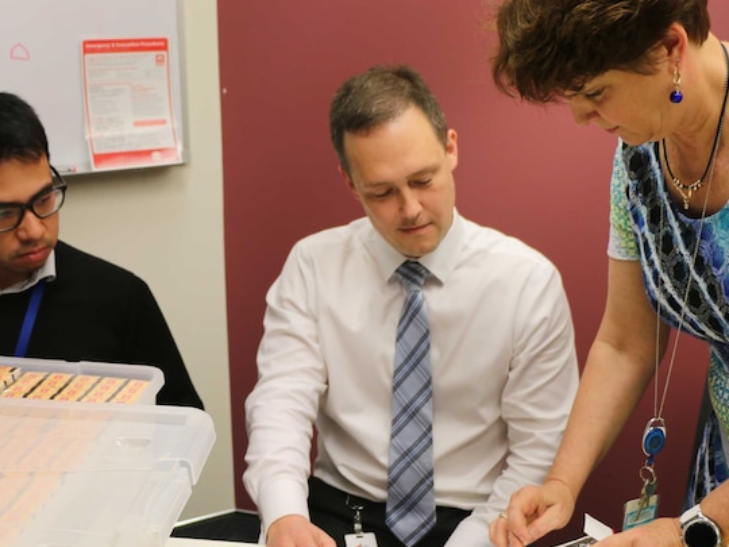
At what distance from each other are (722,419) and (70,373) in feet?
3.11

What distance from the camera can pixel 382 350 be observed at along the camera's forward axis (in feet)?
5.73

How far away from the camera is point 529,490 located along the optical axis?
4.19ft

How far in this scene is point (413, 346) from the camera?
170 cm

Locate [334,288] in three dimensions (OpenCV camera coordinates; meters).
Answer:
(-0.06, 0.03, 1.80)

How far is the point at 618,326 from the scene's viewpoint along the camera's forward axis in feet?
4.55

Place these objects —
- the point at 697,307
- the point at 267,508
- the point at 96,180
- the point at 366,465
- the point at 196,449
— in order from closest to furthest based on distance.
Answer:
the point at 196,449, the point at 697,307, the point at 267,508, the point at 366,465, the point at 96,180

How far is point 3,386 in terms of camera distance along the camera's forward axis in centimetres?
105

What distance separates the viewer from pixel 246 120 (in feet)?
7.93

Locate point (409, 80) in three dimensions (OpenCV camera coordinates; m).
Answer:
(0.09, -0.38, 1.69)

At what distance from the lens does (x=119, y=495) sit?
86 cm

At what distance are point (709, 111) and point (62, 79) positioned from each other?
1.53 metres

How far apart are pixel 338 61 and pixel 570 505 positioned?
1.37 metres

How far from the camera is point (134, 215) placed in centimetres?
232

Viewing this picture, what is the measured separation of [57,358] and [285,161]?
91 cm

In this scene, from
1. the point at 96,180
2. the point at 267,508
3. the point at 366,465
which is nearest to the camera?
the point at 267,508

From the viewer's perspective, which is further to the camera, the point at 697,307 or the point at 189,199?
the point at 189,199

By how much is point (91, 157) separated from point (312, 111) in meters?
0.59

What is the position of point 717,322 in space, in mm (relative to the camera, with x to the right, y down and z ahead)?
(479, 66, 1177)

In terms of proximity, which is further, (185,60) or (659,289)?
(185,60)

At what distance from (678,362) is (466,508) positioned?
2.09ft

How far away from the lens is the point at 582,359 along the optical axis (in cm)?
212

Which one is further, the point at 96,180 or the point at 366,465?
the point at 96,180
